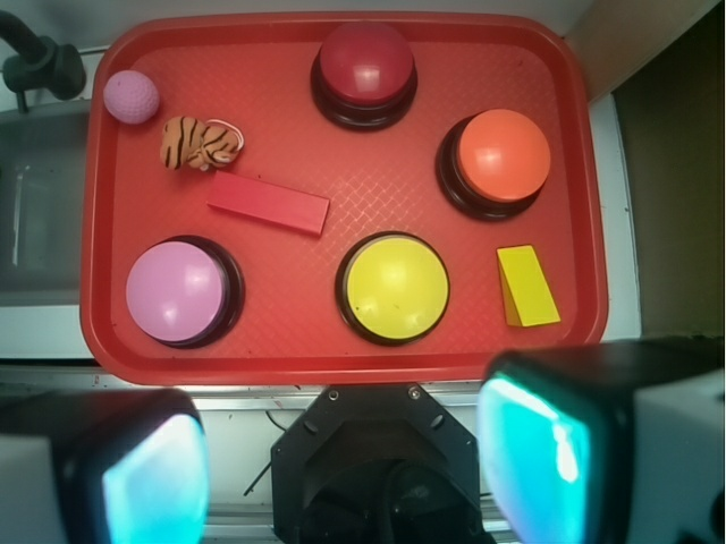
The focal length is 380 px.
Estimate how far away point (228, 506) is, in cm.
28.2
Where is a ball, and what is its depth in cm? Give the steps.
Position in the image: (132, 96)
Opposite edges: (103, 97), (159, 97)
Span in pixels = 159 - 103 = 56 px
Physical span ~ 4.0 cm
Distance = focal length * physical span / span in pixels = 380 * 4.0 / 56 = 27.1 cm
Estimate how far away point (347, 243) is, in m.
0.293
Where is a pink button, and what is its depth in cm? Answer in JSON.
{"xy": [178, 291], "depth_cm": 25.7}
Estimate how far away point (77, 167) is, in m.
0.321
